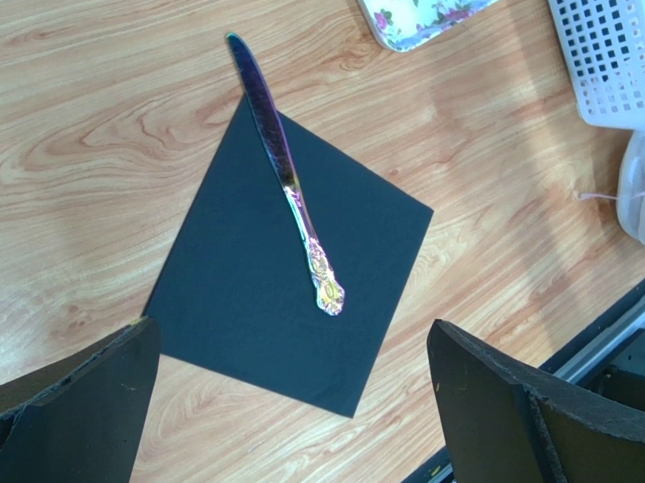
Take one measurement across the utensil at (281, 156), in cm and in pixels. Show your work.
Real size ≈ 22.5 cm
Edges: (242, 40), (336, 315)
Apparent size = √((336 − 242)² + (315 − 40)²) = 291 px
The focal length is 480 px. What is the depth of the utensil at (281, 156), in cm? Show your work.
Distance = focal length × real size / apparent size = 480 × 22.5 / 291 = 37.1 cm
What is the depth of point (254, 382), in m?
0.376
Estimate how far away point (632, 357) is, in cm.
57.0
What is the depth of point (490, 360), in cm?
10.8
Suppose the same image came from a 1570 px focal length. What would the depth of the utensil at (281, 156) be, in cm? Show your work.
Distance = focal length × real size / apparent size = 1570 × 22.5 / 291 = 121.4 cm
